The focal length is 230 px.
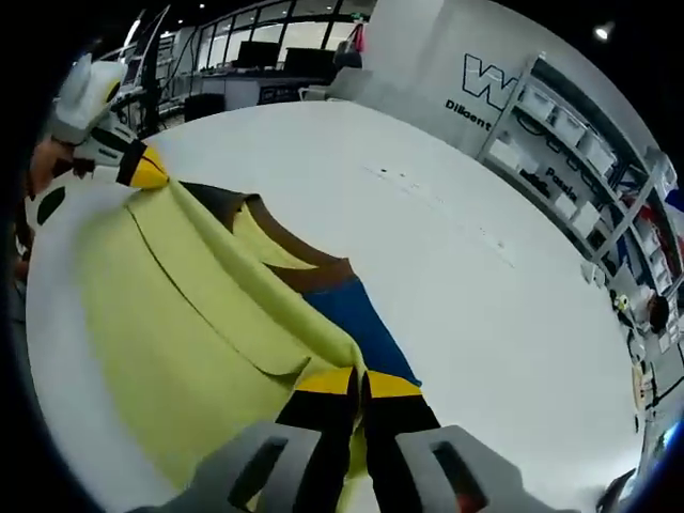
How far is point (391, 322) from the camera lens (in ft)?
0.558

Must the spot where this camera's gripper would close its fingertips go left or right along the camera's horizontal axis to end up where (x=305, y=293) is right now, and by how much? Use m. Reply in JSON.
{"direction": "left", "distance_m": 0.046}

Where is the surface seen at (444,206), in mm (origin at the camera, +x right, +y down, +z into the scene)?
(141, -95, 329)

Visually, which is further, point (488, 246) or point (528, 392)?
point (488, 246)

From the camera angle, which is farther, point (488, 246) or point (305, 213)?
point (488, 246)

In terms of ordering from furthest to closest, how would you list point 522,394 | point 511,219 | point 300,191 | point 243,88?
1. point 243,88
2. point 511,219
3. point 300,191
4. point 522,394

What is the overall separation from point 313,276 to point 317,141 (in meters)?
0.317

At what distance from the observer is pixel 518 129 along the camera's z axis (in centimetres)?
152.9

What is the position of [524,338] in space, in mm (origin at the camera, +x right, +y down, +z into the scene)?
(196, 83, 199)

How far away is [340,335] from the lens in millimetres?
126

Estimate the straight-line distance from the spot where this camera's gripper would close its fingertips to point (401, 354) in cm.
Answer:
2.8

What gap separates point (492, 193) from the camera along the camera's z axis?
487 mm

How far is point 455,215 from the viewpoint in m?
0.323

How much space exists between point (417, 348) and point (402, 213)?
0.575 ft

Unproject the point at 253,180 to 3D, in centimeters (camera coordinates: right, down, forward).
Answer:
(-12.3, -10.6, 24.1)

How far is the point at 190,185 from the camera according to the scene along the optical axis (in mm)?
199

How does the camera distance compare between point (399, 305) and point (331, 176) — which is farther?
point (331, 176)

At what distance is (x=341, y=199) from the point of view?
0.846ft

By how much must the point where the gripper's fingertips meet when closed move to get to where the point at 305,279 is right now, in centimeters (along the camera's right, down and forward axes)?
(-4.7, -4.6, 3.3)

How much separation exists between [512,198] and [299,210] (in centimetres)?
66.6

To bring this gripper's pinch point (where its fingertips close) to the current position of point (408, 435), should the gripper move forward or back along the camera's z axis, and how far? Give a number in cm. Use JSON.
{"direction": "back", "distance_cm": 7.3}

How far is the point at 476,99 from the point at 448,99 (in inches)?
12.08

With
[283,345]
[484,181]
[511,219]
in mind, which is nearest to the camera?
[283,345]

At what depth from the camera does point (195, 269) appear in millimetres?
136

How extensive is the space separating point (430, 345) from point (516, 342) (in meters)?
0.122

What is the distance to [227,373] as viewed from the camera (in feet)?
0.346

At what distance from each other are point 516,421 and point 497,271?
0.194 metres
